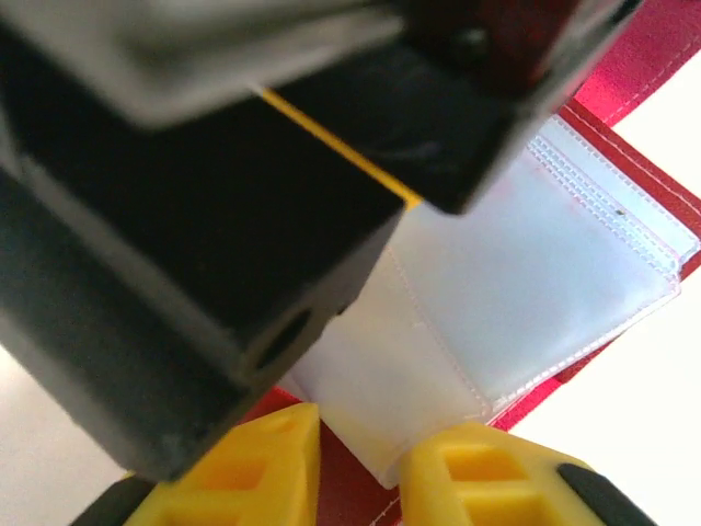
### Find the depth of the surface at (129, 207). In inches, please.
1.2 inches from the camera.

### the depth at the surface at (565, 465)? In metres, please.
Somewhere near 0.063 metres.

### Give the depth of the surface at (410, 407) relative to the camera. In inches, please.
It's 3.3 inches away.

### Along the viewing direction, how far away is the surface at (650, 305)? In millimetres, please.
Looks like 90 millimetres.

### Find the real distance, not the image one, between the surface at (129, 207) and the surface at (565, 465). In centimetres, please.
approx 6.6 centimetres

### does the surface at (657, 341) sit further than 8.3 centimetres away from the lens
Yes.

